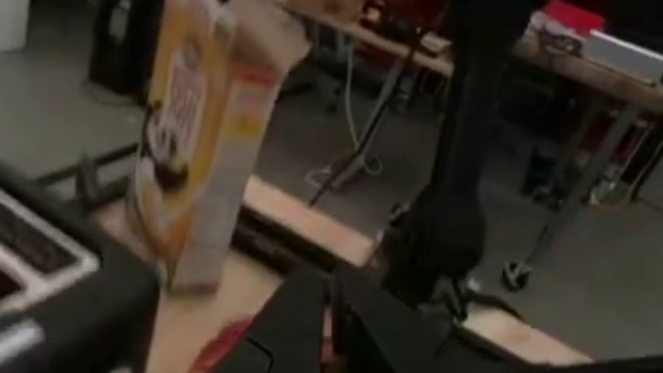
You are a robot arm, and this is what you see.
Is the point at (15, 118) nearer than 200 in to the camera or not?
yep
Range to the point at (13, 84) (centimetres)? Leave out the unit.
275.1
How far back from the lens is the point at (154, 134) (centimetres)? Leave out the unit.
62.1
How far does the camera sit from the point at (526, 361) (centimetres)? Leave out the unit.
69.8
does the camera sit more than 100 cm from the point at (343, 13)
yep
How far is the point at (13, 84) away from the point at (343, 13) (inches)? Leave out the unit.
65.5
